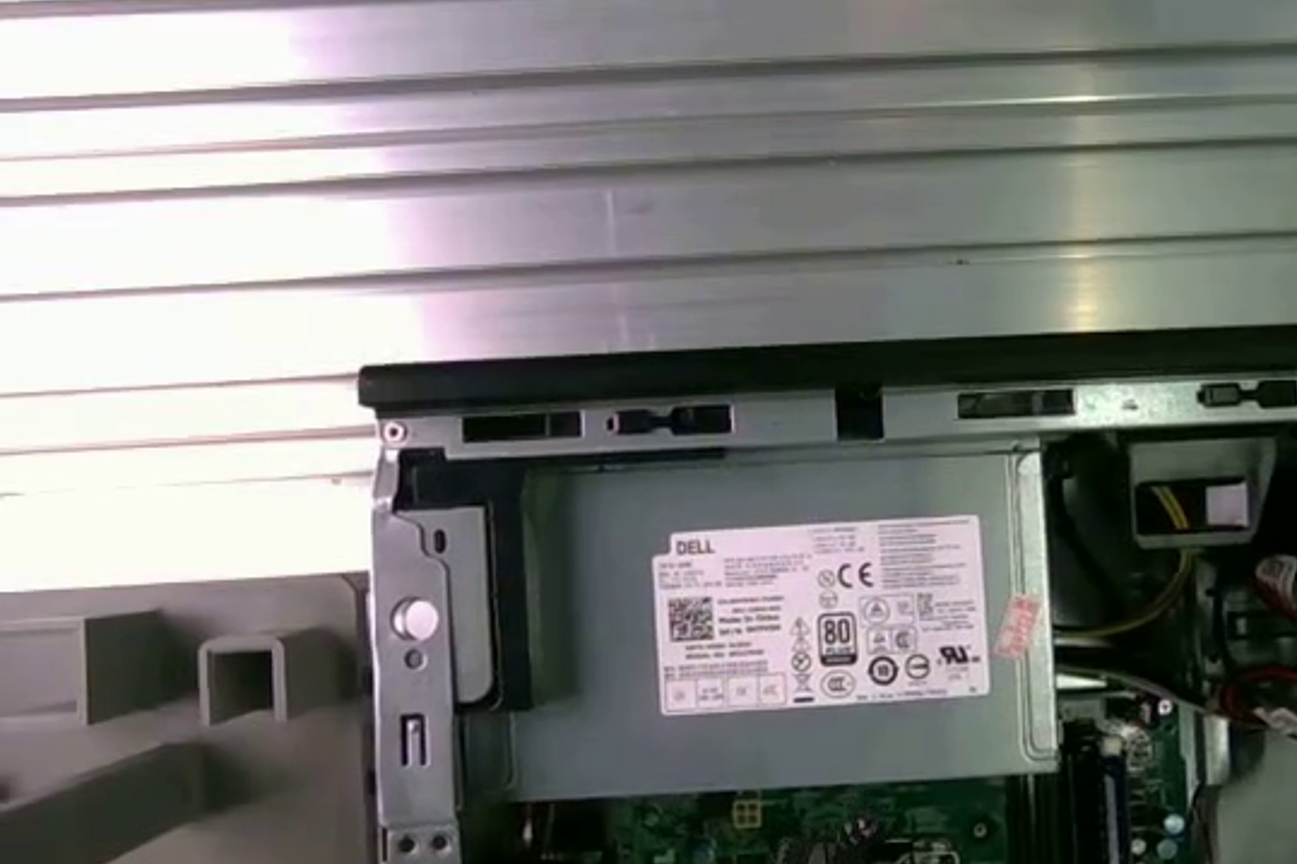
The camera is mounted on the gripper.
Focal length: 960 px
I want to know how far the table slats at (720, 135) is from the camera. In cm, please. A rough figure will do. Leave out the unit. 39
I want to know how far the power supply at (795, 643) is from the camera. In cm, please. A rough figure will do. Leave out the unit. 22
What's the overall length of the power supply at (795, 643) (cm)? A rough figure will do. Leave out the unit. 11
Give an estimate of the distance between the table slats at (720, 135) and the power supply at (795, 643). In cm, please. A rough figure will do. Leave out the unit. 25
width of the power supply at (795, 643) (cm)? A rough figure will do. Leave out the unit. 8
